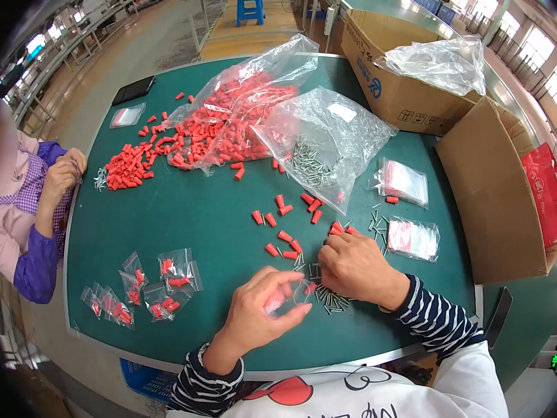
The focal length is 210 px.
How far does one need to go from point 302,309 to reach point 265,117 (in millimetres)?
324

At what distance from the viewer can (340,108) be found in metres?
0.371

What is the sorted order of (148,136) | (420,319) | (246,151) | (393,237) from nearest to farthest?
(420,319) → (393,237) → (246,151) → (148,136)

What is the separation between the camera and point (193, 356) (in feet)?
0.780

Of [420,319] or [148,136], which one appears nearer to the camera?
[420,319]

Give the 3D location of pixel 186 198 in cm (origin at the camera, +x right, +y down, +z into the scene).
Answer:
(-17.3, -2.0, 37.7)

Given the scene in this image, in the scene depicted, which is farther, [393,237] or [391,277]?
[393,237]

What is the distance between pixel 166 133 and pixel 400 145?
532 millimetres

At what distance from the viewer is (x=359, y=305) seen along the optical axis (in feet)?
1.002

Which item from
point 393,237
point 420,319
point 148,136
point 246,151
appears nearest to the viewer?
point 420,319

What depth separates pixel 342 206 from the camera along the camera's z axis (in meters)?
0.325

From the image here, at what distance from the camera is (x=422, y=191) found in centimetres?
35.8

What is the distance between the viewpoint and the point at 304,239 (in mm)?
345

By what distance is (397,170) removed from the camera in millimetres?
363

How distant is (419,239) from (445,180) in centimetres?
18.6

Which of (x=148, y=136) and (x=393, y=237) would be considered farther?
(x=148, y=136)

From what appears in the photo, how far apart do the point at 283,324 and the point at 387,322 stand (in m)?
0.191

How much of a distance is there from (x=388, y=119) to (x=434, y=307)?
0.381m

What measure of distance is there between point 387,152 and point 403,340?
37.4 cm

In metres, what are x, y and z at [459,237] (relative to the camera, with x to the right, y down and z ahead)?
(0.391, 0.061, 0.337)

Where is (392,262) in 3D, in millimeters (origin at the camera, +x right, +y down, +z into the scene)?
(201, 94, 332)

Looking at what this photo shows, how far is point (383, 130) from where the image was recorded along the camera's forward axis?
1.273ft

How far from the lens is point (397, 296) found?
9.09 inches
